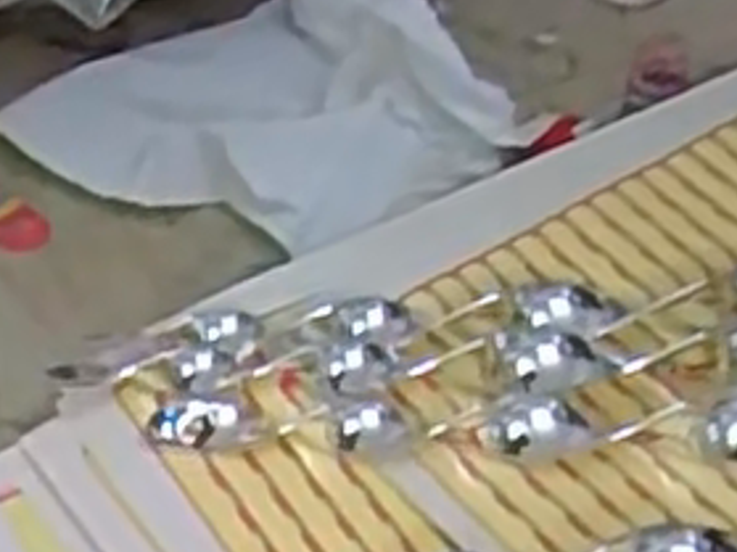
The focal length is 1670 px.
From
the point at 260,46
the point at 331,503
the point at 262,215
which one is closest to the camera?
the point at 331,503

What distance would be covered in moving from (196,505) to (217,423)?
0.019 m

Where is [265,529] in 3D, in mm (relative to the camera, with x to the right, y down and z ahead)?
(-23, 56, 369)

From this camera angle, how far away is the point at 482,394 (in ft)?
1.263

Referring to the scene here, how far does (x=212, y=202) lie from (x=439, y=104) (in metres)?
0.069

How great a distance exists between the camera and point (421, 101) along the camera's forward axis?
1.540 ft

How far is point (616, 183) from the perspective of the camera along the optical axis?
1.499ft

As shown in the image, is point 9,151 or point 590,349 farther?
point 9,151

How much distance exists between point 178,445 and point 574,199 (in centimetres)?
13.5

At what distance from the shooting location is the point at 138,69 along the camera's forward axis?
1.635 ft

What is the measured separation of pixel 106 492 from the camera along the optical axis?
37.7 centimetres

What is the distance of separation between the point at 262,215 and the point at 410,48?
0.062 m

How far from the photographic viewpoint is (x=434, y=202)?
44.6 cm

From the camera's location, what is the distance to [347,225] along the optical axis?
44.1 cm

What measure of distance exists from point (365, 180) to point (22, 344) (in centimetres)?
10.2

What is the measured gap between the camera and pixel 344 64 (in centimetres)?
48.0

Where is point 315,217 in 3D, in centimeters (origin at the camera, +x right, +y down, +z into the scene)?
(-1.4, -1.5, 44.6)

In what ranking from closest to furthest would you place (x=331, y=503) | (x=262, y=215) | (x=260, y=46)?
(x=331, y=503) → (x=262, y=215) → (x=260, y=46)

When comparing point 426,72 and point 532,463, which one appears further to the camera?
point 426,72

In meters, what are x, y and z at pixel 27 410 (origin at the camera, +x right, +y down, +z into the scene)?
(-0.083, 0.033, 0.401)

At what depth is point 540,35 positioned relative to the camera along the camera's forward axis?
53.3 centimetres

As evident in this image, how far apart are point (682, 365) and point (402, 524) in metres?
0.074
